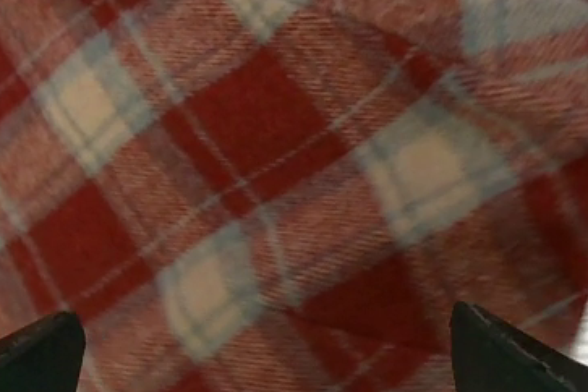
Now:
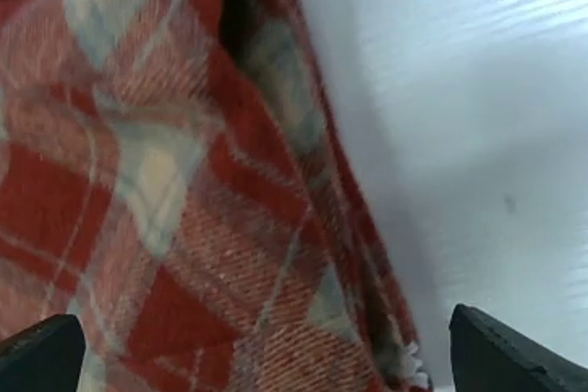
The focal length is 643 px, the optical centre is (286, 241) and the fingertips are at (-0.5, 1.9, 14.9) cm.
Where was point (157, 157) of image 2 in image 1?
[435, 149]
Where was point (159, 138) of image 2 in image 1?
[455, 135]
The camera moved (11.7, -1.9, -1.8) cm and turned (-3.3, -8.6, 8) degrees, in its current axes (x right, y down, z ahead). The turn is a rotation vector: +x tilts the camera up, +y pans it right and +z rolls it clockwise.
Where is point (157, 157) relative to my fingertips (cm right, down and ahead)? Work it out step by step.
Match in image 1: (435, 149)
Lens distortion: small
Corrected for the turn = (435, 149) rotated by (3.3, 8.6, -8) degrees = (525, 78)
Disparity in x = 525 - 157 = 368 px
Pixels from centre = 525 - 286 = 239 px
Depth = (focal length × move right - pixels from centre × move ahead) / disparity = (643 × 11.7 - 239 × (-1.8)) / 368 = (7523.1 - (-430.2)) / 368 = 7953.3 / 368 = 21.6 cm
Right of the camera = (x - centre x) × depth / focal length = (157 - 286) × 21.6 / 643 = -4.3 cm
Down from the camera = (y - centre y) × depth / focal length = (157 - 241) × 21.6 / 643 = -2.8 cm
From the fingertips = (right, down, depth) - fingertips = (-4.3, -2.8, 21.6) - (-0.5, 1.9, 14.9) = (-3.8, -4.7, 6.7) cm
Would closing now pinch that exact spot? no
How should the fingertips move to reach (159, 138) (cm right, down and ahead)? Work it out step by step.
Match in image 1: (455, 135)
Lens distortion: small
Corrected for the turn = (455, 135) rotated by (3.3, 8.6, -8) degrees = (545, 59)
Disparity in x = 545 - 159 = 386 px
Pixels from centre = 545 - 286 = 259 px
Depth = (focal length × move right - pixels from centre × move ahead) / disparity = (643 × 11.7 - 259 × (-1.8)) / 386 = (7523.1 - (-466.2)) / 386 = 7989.3 / 386 = 20.7 cm
Right of the camera = (x - centre x) × depth / focal length = (159 - 286) × 20.7 / 643 = -4.1 cm
Down from the camera = (y - centre y) × depth / focal length = (138 - 241) × 20.7 / 643 = -3.3 cm
From the fingertips = (right, down, depth) - fingertips = (-4.1, -3.3, 20.7) - (-0.5, 1.9, 14.9) = (-3.6, -5.2, 5.8) cm
Would closing now pinch that exact spot? no
